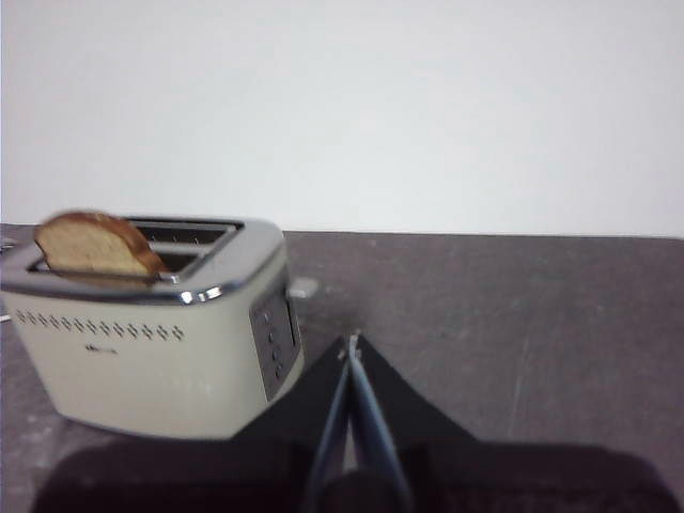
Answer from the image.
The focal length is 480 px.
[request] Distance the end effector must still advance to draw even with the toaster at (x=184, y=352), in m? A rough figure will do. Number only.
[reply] 0.23
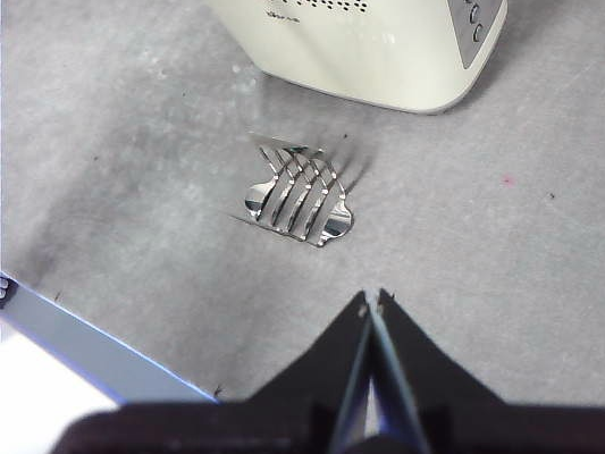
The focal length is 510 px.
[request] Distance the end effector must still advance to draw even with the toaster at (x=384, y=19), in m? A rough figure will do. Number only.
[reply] 0.27
